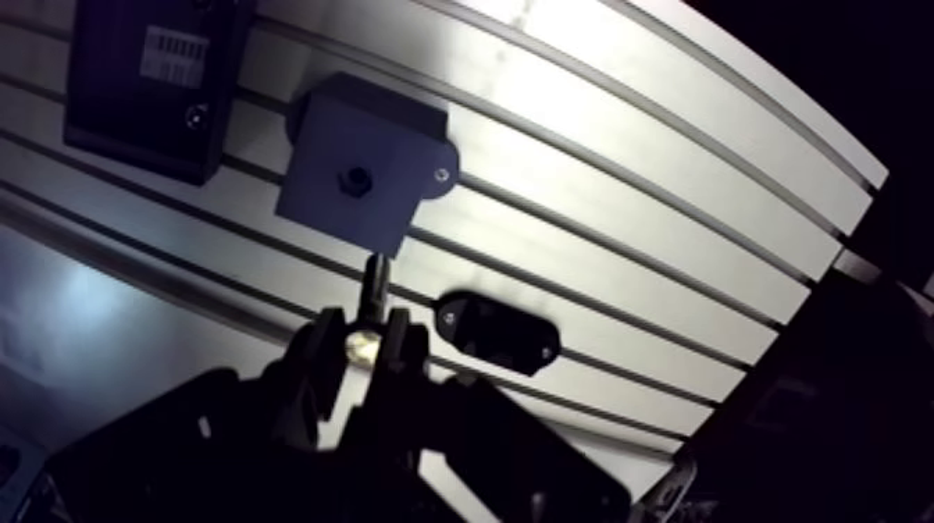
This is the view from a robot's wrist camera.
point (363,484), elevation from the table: 28 cm.
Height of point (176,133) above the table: 2 cm.
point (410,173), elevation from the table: 7 cm.
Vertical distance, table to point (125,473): 27 cm.
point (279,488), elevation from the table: 28 cm.
